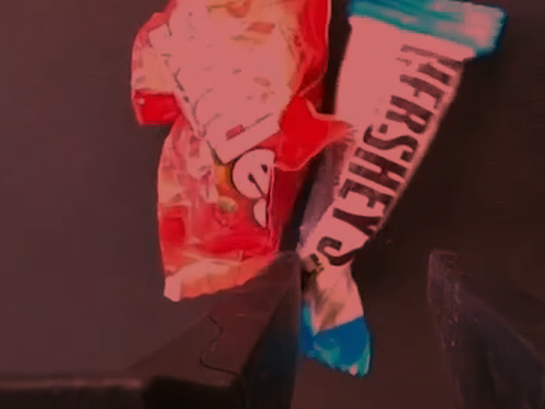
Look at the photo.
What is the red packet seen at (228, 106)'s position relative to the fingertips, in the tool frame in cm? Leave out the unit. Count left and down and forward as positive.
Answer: [3.1, -3.5, 1.0]
